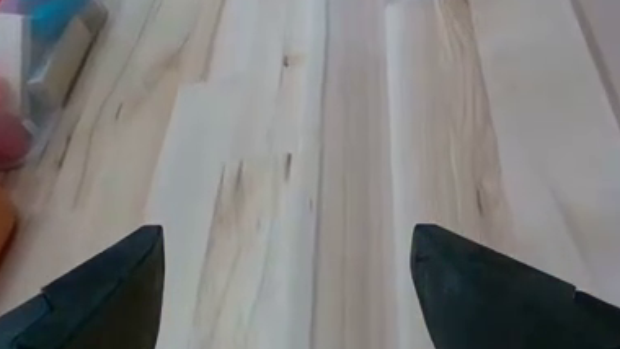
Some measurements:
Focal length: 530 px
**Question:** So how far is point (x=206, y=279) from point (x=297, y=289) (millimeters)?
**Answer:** 45 millimeters

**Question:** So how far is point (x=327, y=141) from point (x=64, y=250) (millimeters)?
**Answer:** 155 millimeters

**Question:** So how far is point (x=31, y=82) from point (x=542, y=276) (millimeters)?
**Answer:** 355 millimeters

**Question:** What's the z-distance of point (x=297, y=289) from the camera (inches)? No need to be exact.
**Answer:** 9 inches

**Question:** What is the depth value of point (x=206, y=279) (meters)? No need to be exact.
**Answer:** 0.24 meters

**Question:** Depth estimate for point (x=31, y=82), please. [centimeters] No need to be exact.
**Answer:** 34 centimeters

